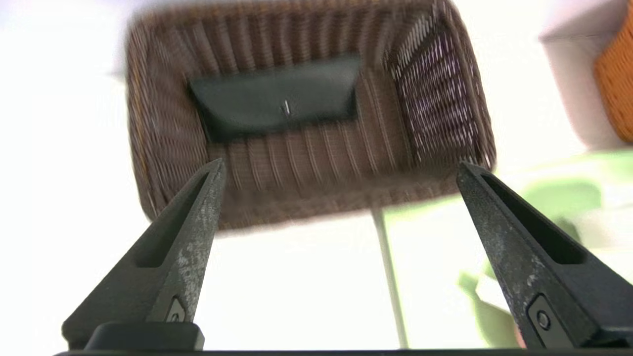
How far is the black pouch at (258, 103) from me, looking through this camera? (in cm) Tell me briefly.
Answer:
Looking through the camera, the black pouch at (258, 103) is about 31.6 cm away.
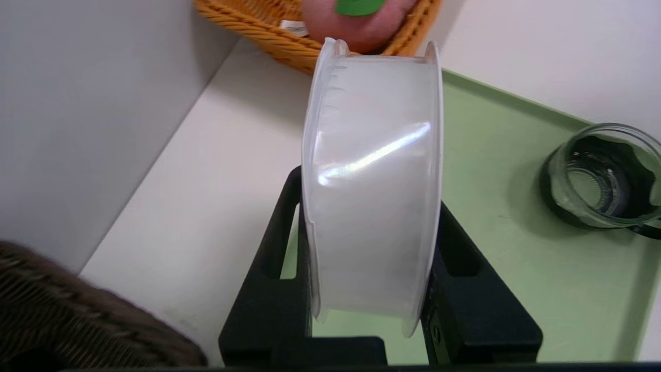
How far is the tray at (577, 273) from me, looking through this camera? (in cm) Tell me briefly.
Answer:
Looking through the camera, the tray at (577, 273) is about 26.4 cm away.
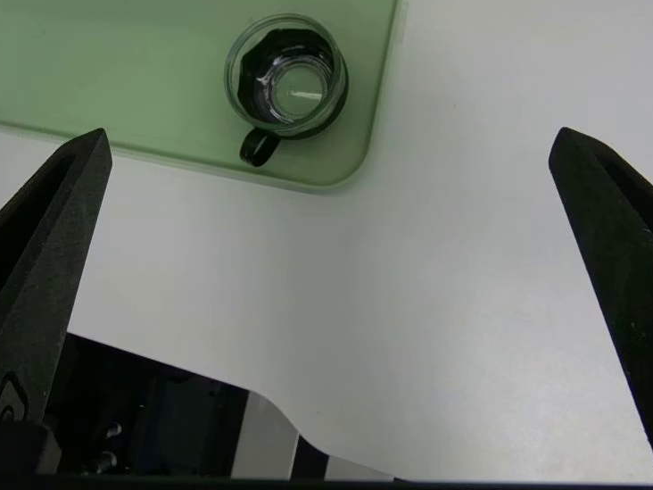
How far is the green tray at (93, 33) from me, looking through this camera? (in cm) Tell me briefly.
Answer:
Looking through the camera, the green tray at (93, 33) is about 46.9 cm away.
